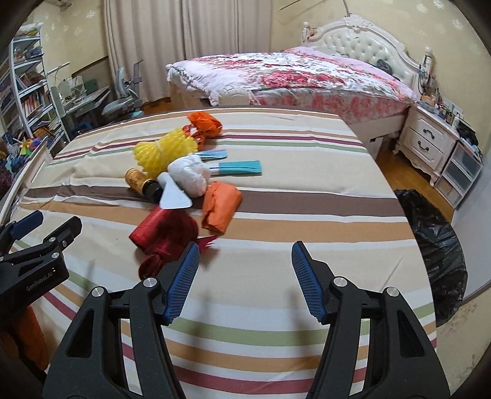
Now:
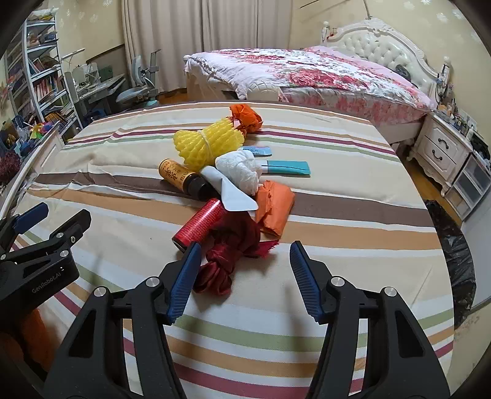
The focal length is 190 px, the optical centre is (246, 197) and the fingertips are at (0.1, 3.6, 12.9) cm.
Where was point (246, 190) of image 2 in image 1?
[193, 191]
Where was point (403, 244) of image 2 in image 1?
[364, 236]
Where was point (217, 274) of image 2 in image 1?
[160, 265]
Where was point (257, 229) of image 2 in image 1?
[195, 226]
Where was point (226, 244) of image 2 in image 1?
[170, 240]
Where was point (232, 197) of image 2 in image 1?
[169, 198]
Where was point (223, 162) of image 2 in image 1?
[172, 168]
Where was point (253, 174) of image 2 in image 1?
[198, 176]
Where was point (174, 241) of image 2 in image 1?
[130, 239]
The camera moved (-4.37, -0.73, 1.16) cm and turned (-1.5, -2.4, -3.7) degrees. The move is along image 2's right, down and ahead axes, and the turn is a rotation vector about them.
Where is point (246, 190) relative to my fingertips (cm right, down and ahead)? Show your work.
Match in image 1: (193, 191)
Lens distortion: small
With the camera's turn undone = (193, 191) rotated by (1.5, 2.4, 3.7) degrees = (202, 183)
Parallax in x = 202 - 246 = -44 px
Pixels from centre = 202 - 246 = -44 px
Depth = (focal length × move right - pixels from centre × move ahead) / parallax = (190 × (-4.37) - (-44) × 1.16) / (-44) = (-830.3 - (-51.04)) / (-44) = -779.26 / (-44) = 17.7 cm
Right of the camera = (x - centre x) × depth / focal length = (246 - 246) × 17.7 / 190 = 0.0 cm
Down from the camera = (y - centre y) × depth / focal length = (190 - 197) × 17.7 / 190 = -0.7 cm
From the fingertips = (right, down, depth) - fingertips = (0.0, -0.7, 17.7) - (0.1, 3.6, 12.9) = (-0.1, -4.3, 4.8) cm
Is that point where the fingertips would close? no
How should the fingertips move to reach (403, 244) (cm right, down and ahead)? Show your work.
Match in image 1: (364, 236)
Lens distortion: too large to triangulate
Depth ≈ 14.1 cm
Right of the camera ≈ 16.2 cm
Down from the camera ≈ 4.8 cm
From the fingertips = (right, down, depth) - fingertips = (16.2, 4.8, 14.1) - (0.1, 3.6, 12.9) = (16.1, 1.2, 1.2) cm
Is that point where the fingertips would close? no
